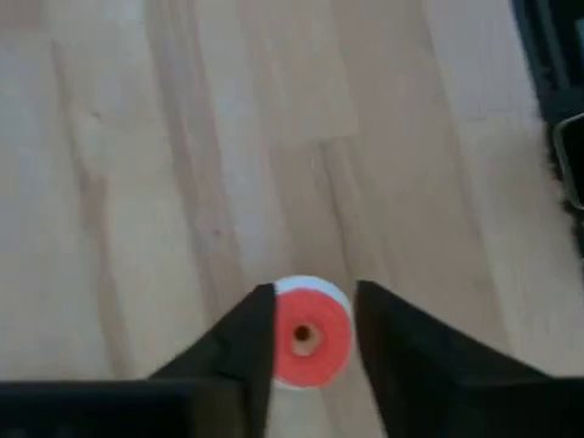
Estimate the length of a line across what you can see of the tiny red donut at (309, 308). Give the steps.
Real span ≈ 4.0 cm
Edge pixels: (313, 290), (313, 386)
Apparent span = 386 - 290 = 96 px
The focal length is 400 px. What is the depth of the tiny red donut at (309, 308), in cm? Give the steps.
Depth = focal length × real span / apparent span = 400 × 4.0 / 96 = 16.7 cm
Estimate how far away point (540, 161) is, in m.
0.199
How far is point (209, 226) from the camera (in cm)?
19.4
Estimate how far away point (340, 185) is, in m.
0.197
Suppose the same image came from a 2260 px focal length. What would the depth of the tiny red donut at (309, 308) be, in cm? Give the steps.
Depth = focal length × real span / apparent span = 2260 × 4.0 / 96 = 94.2 cm
